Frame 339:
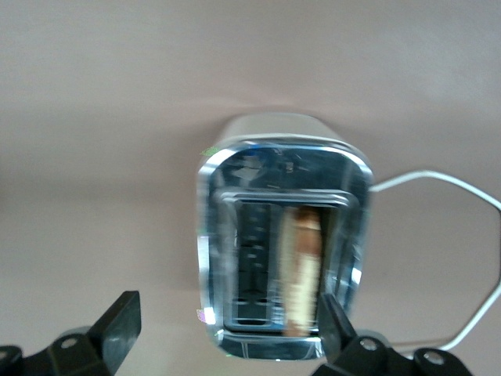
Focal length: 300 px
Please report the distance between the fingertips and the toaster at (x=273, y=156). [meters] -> 0.123 meters
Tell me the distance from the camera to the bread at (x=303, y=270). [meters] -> 0.291 meters
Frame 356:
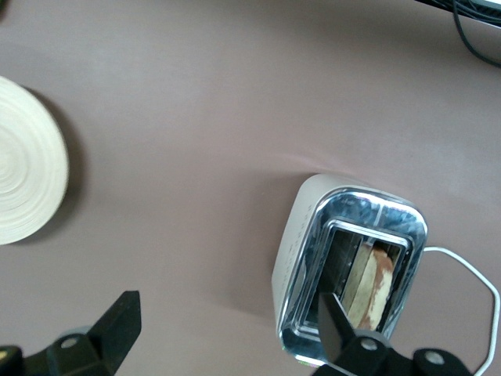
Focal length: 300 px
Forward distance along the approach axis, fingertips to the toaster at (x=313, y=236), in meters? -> 0.215 meters
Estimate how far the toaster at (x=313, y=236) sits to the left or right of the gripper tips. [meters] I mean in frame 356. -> right by 0.089 meters
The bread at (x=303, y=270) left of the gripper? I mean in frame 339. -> no
